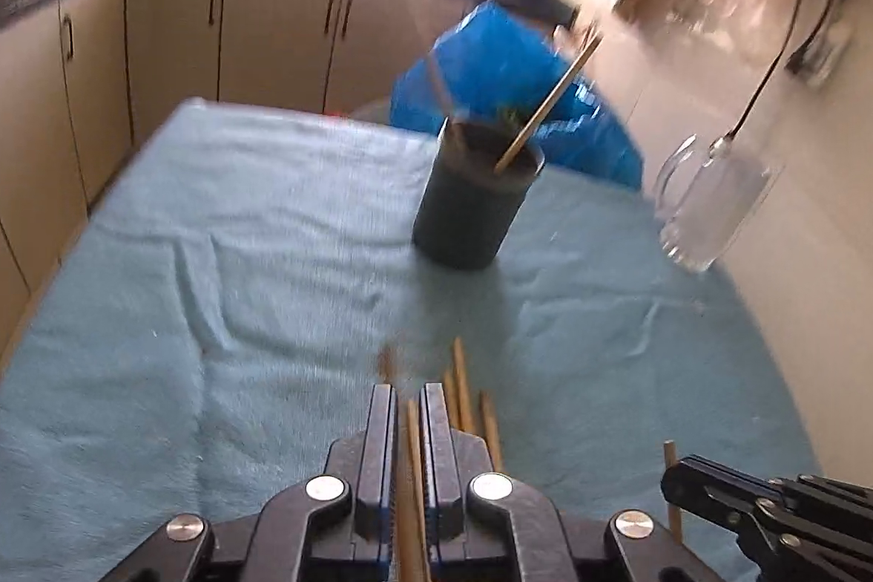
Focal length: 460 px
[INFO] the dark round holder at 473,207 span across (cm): 7.2
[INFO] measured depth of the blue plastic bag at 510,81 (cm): 73.8
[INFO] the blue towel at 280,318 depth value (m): 0.294
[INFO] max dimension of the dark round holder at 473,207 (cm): 12.9
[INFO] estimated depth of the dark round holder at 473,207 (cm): 32.6
